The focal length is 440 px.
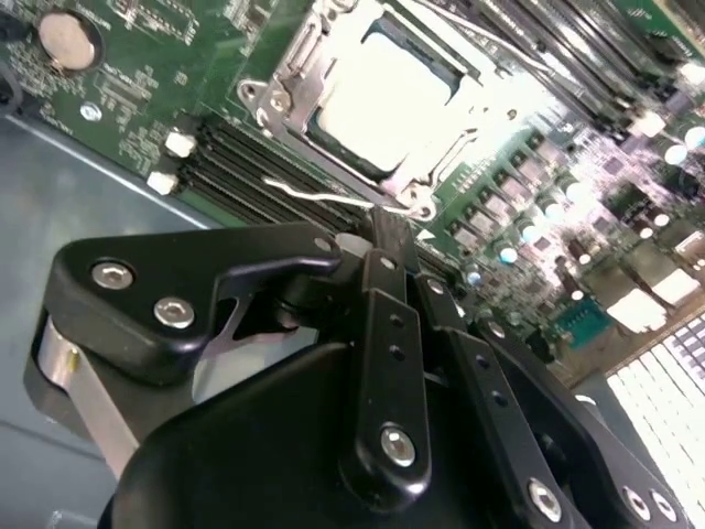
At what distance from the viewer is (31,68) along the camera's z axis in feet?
0.582

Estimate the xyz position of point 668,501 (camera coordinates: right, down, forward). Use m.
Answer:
(0.059, 0.045, 0.080)

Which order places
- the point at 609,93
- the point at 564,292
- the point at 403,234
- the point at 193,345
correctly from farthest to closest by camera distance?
the point at 564,292, the point at 609,93, the point at 403,234, the point at 193,345

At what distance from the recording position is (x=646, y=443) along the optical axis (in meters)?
0.184

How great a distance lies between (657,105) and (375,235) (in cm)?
12.2

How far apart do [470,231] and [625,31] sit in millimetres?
96

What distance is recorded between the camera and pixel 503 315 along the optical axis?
0.240m

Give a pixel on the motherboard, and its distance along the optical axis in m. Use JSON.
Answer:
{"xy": [144, 100], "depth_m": 0.183}

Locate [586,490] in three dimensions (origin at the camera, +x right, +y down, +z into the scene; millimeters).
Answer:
(44, 43, 81)

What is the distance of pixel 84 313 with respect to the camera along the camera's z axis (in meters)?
0.068

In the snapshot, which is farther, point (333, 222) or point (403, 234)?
point (333, 222)

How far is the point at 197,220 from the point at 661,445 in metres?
0.224

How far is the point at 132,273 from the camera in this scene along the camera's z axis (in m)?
0.076

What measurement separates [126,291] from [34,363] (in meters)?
0.026

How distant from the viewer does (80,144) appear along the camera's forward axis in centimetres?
19.3

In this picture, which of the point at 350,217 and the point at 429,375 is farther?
the point at 350,217

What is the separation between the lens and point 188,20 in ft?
0.545

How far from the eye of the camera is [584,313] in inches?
9.10
